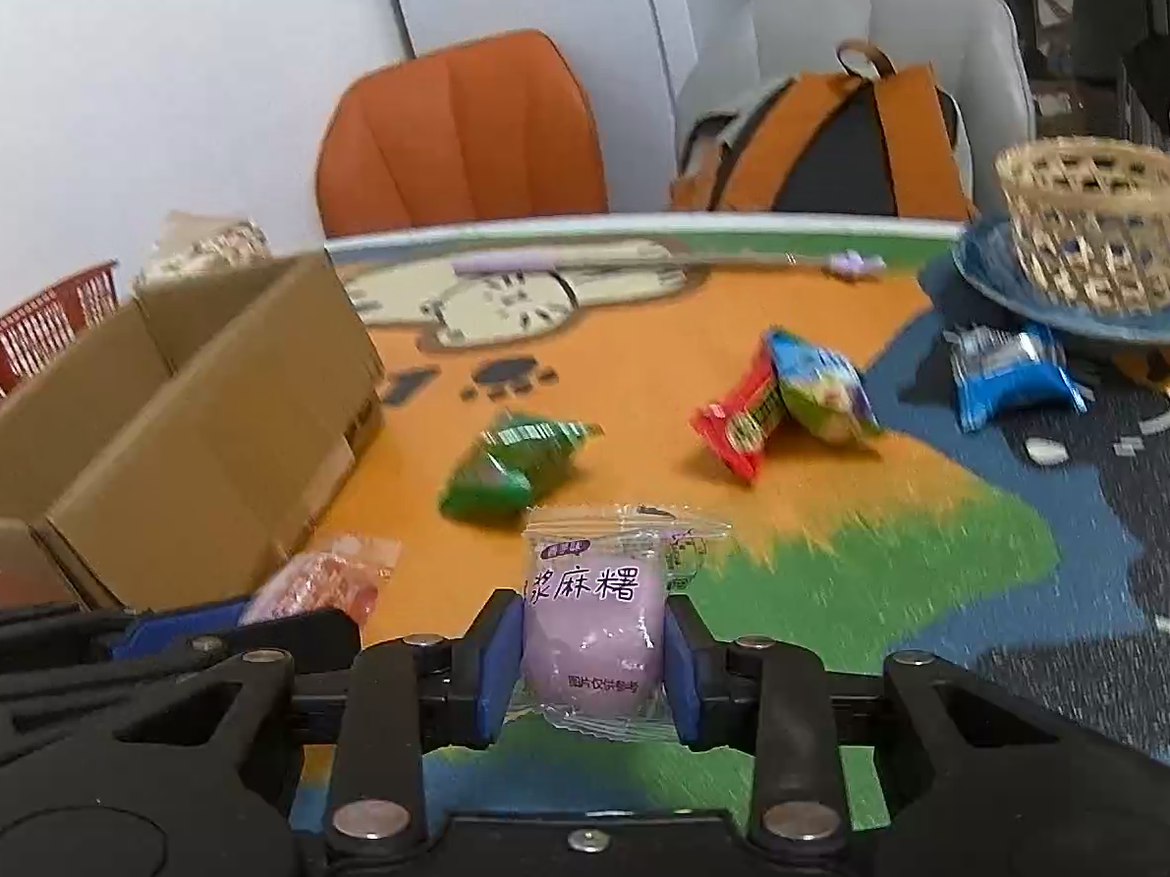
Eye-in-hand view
**Question:** Judging from the image, how far is the red packet at (731, 413) from the green packet at (515, 458)? Use inches. Use a full sentence.
**Answer:** distance from the red packet at (731, 413) to the green packet at (515, 458) is roughly 3.4 inches

**Question:** I need the width of the green packet at (515, 458). Use inches. Use a full sentence.
**Answer:** To fit around the green packet at (515, 458), the fingers should spread 1.3 inches.

